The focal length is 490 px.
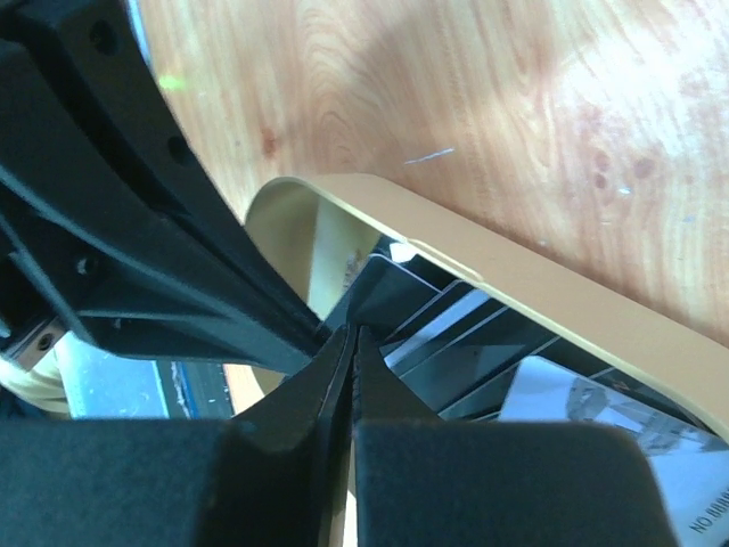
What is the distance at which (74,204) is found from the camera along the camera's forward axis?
4.54 inches

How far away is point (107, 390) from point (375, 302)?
0.523 metres

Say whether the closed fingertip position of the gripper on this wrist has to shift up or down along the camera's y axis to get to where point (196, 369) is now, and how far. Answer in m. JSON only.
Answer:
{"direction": "down", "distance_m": 0.052}

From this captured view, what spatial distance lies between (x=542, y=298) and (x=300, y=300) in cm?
7.4

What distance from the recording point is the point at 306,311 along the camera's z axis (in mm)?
156

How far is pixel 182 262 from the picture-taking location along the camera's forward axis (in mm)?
134

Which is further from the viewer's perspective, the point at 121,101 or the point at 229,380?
the point at 229,380

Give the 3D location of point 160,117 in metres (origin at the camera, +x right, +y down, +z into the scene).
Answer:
(-0.055, -0.042, 0.133)

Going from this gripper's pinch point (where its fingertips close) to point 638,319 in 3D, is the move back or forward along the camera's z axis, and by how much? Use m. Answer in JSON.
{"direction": "back", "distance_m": 0.035}

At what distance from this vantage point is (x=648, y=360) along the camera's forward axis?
98 millimetres

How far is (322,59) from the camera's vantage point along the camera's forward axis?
0.209 m

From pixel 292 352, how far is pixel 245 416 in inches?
2.78

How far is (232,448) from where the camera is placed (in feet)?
0.120

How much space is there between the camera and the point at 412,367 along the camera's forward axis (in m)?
0.144

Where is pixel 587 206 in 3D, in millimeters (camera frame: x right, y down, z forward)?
(64, -19, 139)

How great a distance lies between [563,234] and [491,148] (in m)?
0.036

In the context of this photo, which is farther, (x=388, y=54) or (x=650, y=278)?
(x=388, y=54)

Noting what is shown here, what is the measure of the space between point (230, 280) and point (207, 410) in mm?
254

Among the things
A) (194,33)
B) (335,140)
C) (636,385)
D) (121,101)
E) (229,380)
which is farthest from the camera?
(229,380)

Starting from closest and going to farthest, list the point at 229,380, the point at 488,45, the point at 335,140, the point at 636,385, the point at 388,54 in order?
1. the point at 636,385
2. the point at 488,45
3. the point at 388,54
4. the point at 335,140
5. the point at 229,380

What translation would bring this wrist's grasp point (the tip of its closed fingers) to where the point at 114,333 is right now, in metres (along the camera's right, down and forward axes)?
(-0.081, 0.001, 0.016)

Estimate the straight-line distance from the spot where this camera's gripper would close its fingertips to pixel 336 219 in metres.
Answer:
0.054

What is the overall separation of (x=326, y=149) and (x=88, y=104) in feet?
0.361

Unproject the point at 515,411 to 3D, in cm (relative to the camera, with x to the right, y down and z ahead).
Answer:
(3.7, 3.4, 11.9)

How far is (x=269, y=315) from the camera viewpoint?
148mm

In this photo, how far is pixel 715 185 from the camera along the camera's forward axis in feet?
0.378

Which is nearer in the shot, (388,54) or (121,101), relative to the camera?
(121,101)
